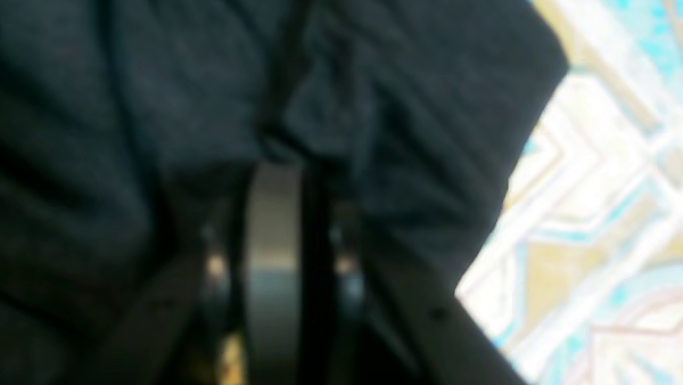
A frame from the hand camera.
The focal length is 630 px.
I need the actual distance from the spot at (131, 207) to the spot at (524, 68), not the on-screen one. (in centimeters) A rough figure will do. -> 8 cm
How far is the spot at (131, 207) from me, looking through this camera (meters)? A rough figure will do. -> 0.10 m
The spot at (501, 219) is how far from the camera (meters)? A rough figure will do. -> 0.12 m
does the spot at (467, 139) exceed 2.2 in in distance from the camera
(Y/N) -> Y
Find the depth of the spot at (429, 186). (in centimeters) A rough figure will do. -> 11 cm
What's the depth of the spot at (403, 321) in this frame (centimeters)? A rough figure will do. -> 8 cm
